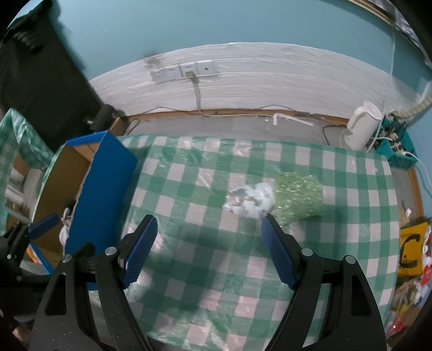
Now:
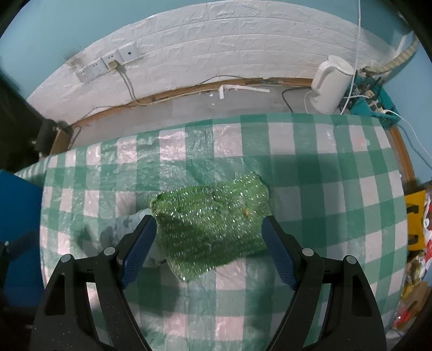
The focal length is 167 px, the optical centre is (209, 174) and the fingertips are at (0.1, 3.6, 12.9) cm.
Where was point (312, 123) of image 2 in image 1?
[341, 154]
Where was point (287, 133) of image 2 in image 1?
[324, 159]
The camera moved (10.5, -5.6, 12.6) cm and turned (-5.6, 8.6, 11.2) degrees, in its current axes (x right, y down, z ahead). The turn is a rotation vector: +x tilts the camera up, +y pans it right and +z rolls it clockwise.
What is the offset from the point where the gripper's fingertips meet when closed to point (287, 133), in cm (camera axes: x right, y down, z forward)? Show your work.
Same point in image 1: (324, 159)
Lens distortion: too large to triangulate
Depth by eye ≈ 16.5 cm
Right of the camera ≈ 8.7 cm
Down from the camera ≈ -4.5 cm
Offset = (right, down, depth) − fingertips = (8.7, -4.5, 16.5) − (0.1, 3.6, 12.9) = (8.6, -8.1, 3.6) cm
Between the fingers? no
